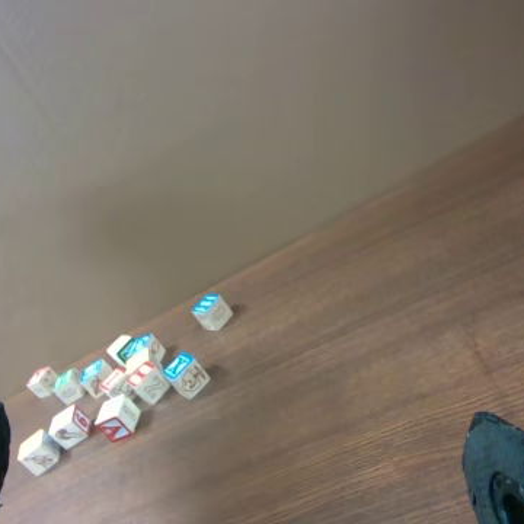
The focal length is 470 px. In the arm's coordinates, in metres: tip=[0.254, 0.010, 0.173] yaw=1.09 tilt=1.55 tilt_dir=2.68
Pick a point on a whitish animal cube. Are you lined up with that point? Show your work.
Whitish animal cube: pixel (185, 371)
Where the gripper would land if lowered vertically: below the picture
Gap right in the picture ≈ -0.163 m
Gap up in the picture ≈ 0.296 m
Picture right, in the arm's axes = (cos(yaw), sin(yaw)) = (cos(1.09), sin(1.09)) = (0.462, 0.887)
Picture up, in the arm's axes = (-sin(yaw), cos(yaw)) = (-0.887, 0.462)
Move = gap right × picture right + gap up × picture up = -0.163 × (0.462, 0.887) + 0.296 × (-0.887, 0.462) = (-0.338, -0.008) m
Target = tip + move = (0.254, 0.010) + (-0.338, -0.008) = (-0.084, 0.002) m
Length of the move = √((-0.338)² + (-0.008)²) = 0.338 m
Lined up (within 0.02 m)? 0.338 ≥ 0.02, so no
